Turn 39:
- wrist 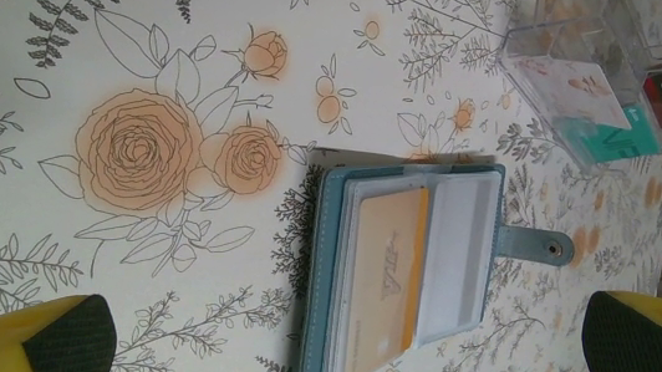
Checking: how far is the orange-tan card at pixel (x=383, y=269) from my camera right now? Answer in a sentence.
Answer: The camera is 8.9 inches from the orange-tan card at pixel (x=383, y=269).
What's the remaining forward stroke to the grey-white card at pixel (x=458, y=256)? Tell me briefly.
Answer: The grey-white card at pixel (x=458, y=256): 5.7 inches.
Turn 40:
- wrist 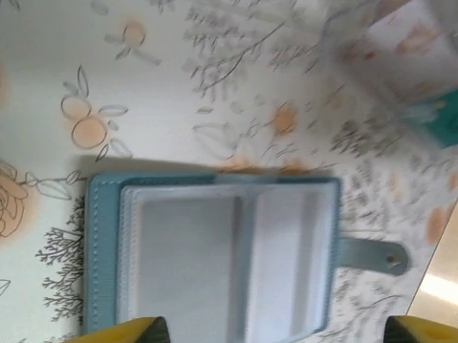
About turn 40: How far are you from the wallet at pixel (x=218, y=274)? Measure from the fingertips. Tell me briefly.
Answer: About 3.3 inches.
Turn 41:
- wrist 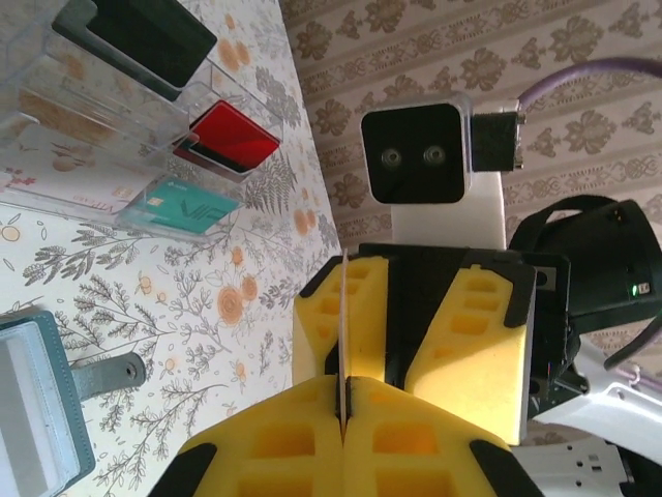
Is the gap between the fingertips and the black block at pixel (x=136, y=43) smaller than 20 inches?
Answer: Yes.
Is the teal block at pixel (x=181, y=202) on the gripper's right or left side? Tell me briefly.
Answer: Left, I think.
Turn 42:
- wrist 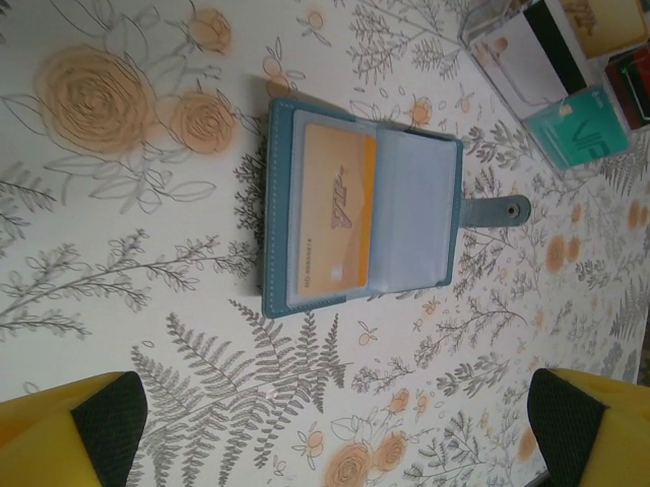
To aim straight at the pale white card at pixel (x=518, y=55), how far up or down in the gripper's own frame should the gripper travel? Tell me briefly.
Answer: Roughly 2.8 inches up.
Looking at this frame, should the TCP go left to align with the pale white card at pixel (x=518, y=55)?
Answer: No.
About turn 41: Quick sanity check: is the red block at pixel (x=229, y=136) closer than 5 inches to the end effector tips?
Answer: No.
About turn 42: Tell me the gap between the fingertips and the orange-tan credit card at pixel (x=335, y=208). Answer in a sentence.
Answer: Distance is 5.0 inches.
